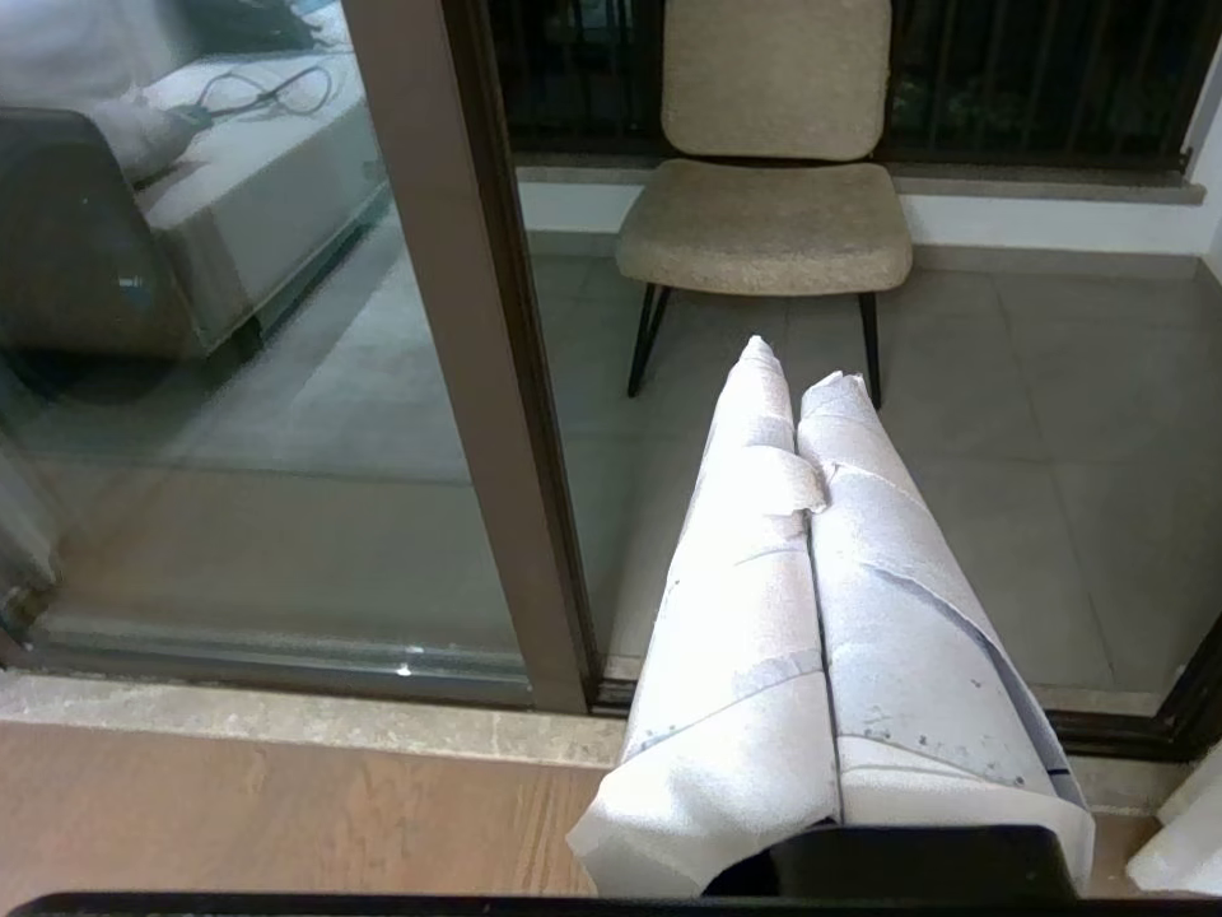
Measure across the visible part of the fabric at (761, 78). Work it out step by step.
True span: about 53.5 cm
Edge pixels: (663, 76), (887, 81)
Apparent span = sqrt((887 - 663)^2 + (81 - 76)^2) = 224 px
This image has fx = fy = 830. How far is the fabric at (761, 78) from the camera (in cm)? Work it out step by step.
Depth = focal length * true span / apparent span = 830 * 53.5 / 224 = 198.2 cm
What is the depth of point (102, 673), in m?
1.32
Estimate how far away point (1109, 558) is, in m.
1.58
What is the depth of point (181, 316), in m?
0.89
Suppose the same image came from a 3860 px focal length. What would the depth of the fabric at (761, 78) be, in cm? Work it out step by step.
Depth = focal length * true span / apparent span = 3860 * 53.5 / 224 = 921.9 cm
